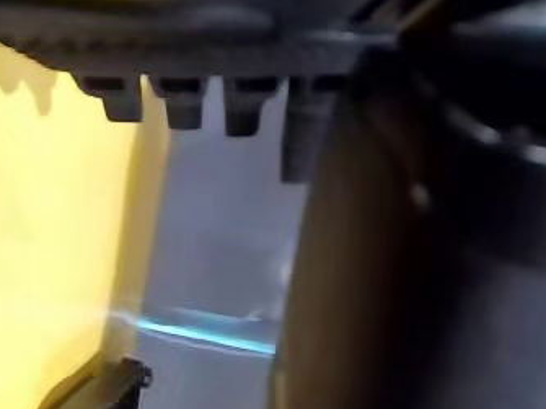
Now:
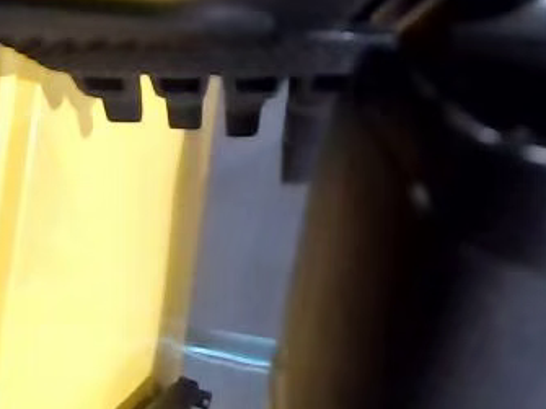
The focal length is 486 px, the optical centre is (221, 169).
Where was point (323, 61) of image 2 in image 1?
on the gripper
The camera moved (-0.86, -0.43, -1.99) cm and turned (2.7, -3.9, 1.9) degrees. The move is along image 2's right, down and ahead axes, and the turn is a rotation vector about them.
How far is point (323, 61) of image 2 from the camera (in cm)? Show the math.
In image 1: it moves with the camera, so can't triangulate
Estimated depth ≈ 7.3 cm
